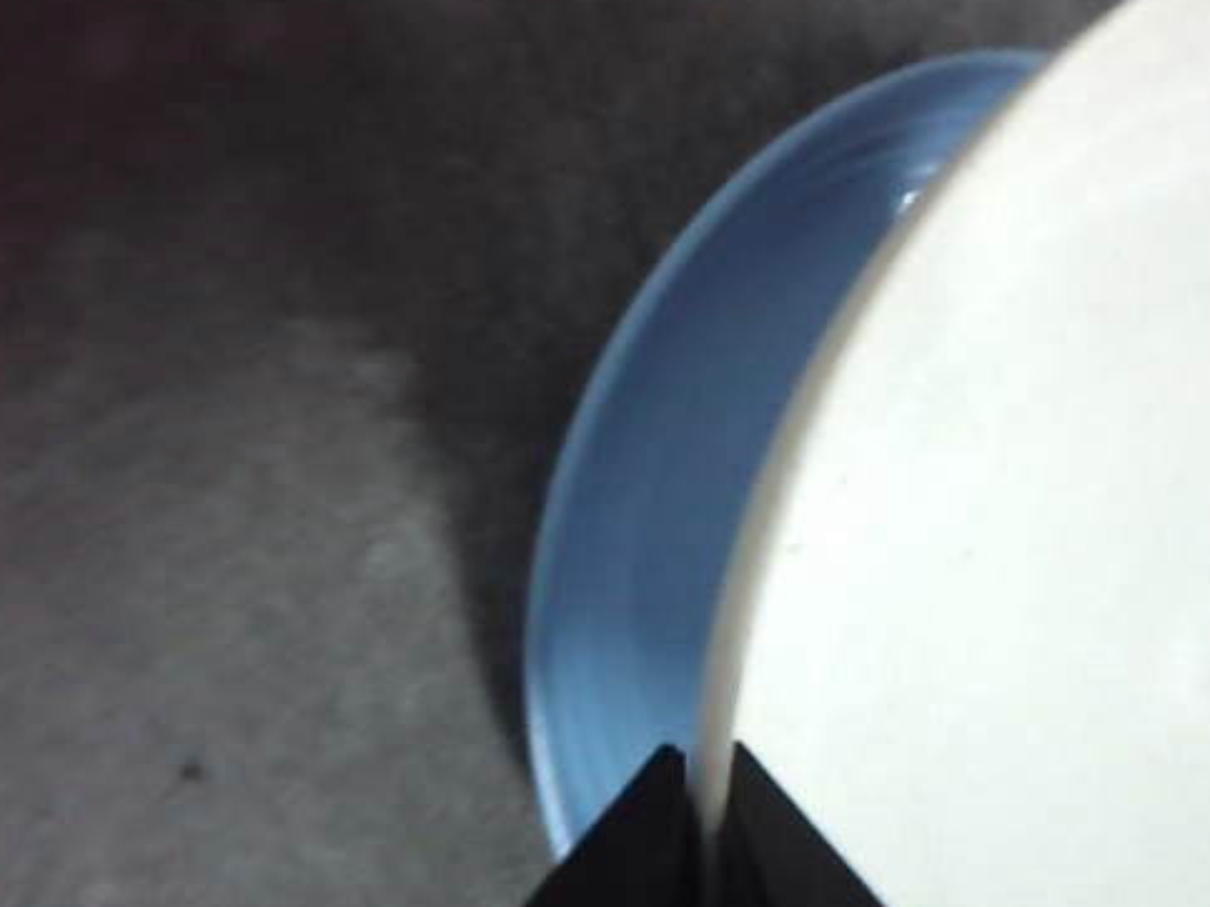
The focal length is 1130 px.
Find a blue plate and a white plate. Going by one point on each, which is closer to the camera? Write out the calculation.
Blue plate: pixel (700, 367), depth ≈ 19.5 cm
White plate: pixel (1101, 635), depth ≈ 16.3 cm
Comparison: 16.3 < 19.5
Closer: white plate
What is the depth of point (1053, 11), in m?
0.236
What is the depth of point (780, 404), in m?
0.209
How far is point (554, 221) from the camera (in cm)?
19.3
